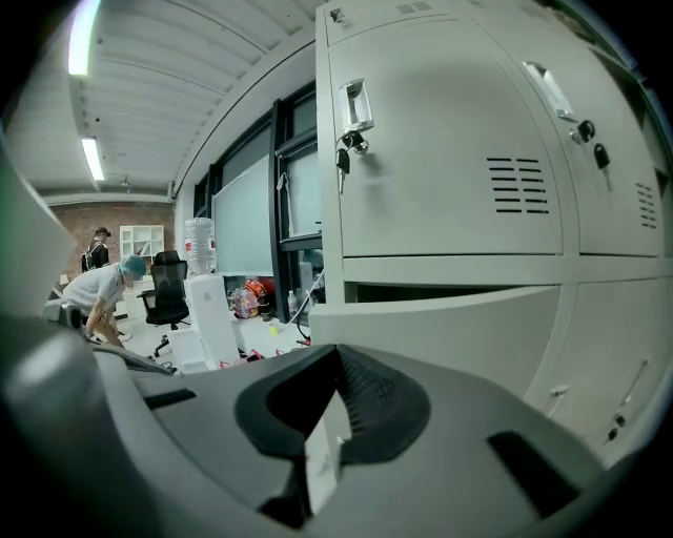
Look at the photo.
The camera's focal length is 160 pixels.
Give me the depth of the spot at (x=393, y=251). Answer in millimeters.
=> around 168 mm
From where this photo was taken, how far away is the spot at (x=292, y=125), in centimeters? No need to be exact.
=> around 126 cm
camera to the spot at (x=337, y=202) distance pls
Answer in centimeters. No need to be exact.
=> around 20 cm
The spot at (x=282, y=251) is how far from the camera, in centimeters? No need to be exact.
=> around 127 cm
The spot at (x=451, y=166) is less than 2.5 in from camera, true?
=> no
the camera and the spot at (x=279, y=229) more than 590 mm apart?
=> yes
